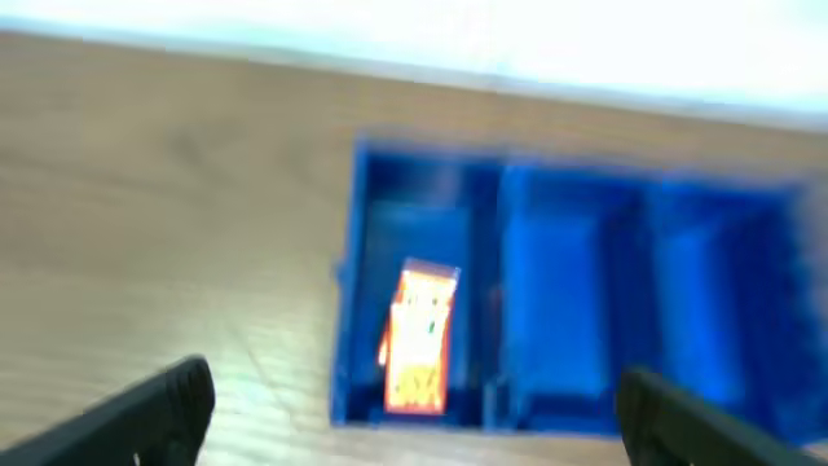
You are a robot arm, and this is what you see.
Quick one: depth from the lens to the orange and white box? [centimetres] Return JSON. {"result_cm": 25.7}
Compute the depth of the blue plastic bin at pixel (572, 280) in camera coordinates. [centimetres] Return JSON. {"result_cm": 33.3}
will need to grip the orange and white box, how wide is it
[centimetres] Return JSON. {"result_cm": 4.0}
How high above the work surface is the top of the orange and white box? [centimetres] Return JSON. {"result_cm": 5.2}
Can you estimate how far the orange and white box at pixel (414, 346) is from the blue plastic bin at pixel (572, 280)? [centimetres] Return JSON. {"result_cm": 15.2}
